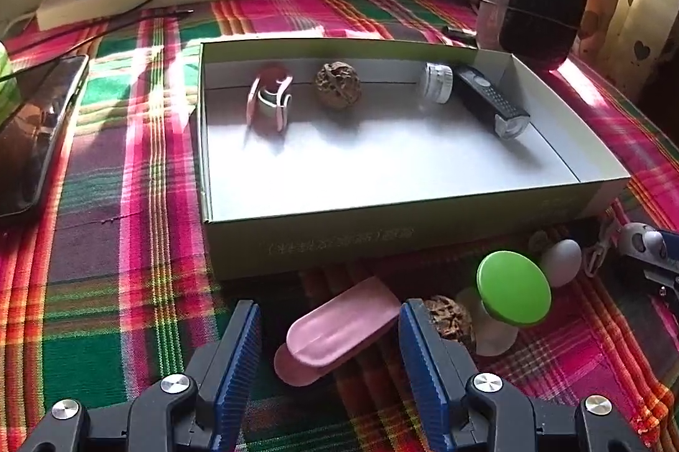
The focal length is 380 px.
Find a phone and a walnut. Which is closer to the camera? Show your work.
Phone: at (3, 178), depth ≈ 15.3 cm
Walnut: at (338, 85), depth ≈ 21.4 cm
Compare the depths: 15.3 < 21.4
Answer: phone
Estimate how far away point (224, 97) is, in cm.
22.5
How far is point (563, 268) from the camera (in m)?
0.154
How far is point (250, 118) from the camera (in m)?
0.202
